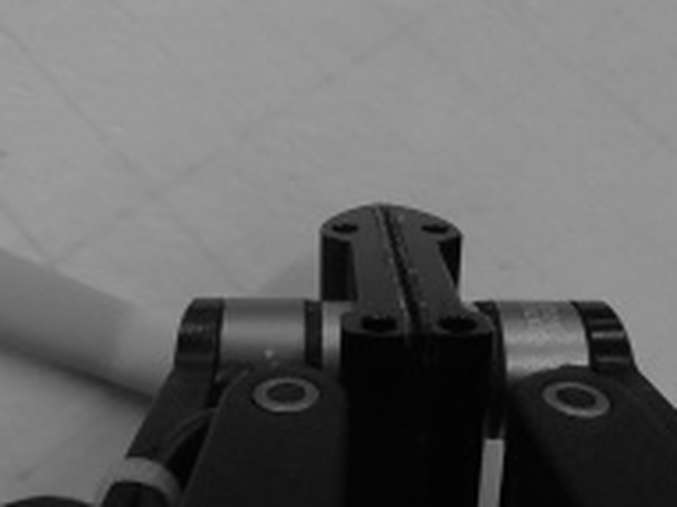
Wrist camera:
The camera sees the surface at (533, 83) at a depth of 6 inches.
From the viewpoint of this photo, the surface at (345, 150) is 5 inches away.
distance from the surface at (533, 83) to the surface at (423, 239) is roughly 3 inches
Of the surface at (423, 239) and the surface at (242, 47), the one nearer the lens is the surface at (423, 239).
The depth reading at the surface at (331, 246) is 4 inches.
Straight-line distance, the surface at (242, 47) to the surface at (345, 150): 1 inch.
